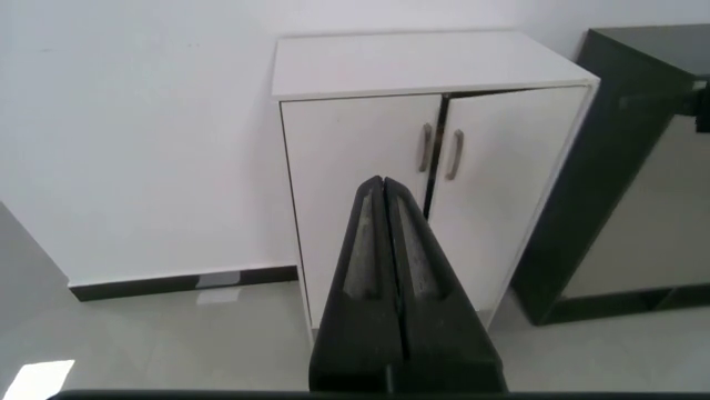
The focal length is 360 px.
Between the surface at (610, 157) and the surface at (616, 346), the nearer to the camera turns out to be the surface at (610, 157).
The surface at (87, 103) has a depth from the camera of seven hundred eighty-five millimetres.
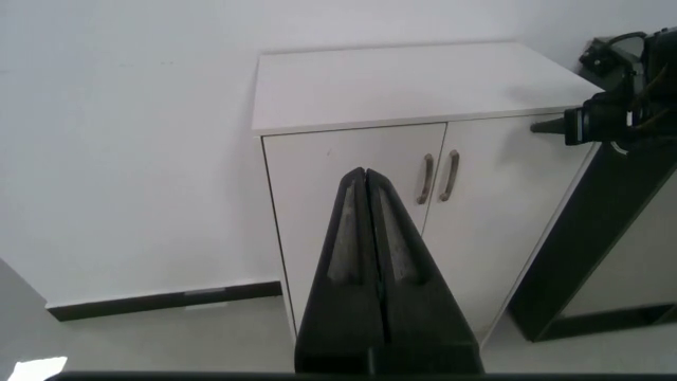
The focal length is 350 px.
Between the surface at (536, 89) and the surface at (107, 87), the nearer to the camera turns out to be the surface at (536, 89).
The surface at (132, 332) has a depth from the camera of one thousand sixty-one millimetres.
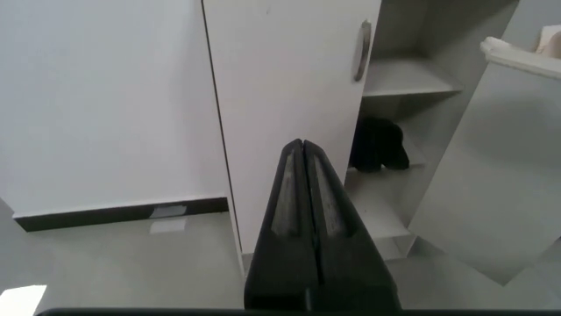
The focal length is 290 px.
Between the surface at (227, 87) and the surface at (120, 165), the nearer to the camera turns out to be the surface at (227, 87).
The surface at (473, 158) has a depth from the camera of six hundred twenty-nine millimetres.
